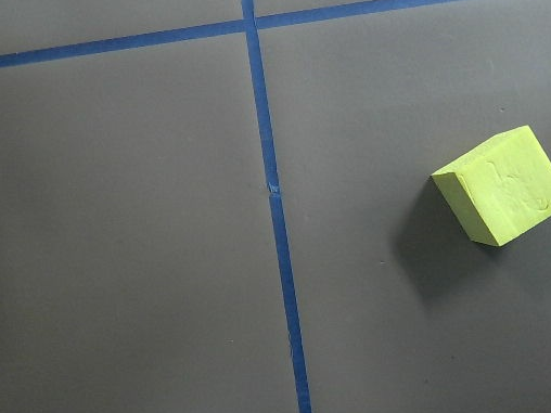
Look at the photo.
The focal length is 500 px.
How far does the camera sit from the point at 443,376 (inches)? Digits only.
15.6
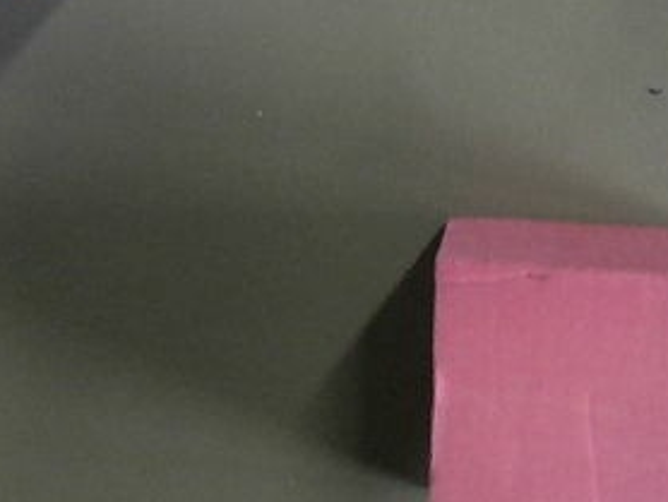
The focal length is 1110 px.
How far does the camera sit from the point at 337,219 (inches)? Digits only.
9.6
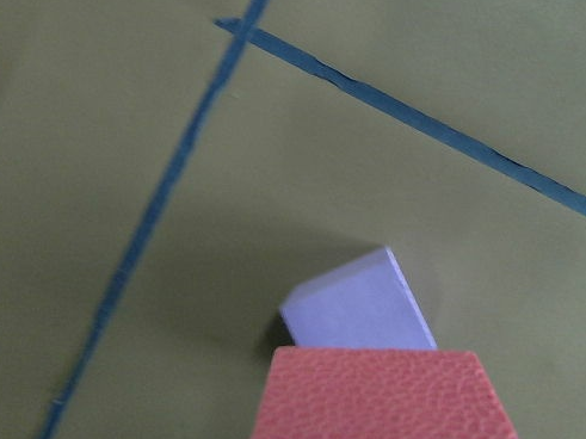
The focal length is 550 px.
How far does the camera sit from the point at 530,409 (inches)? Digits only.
12.3
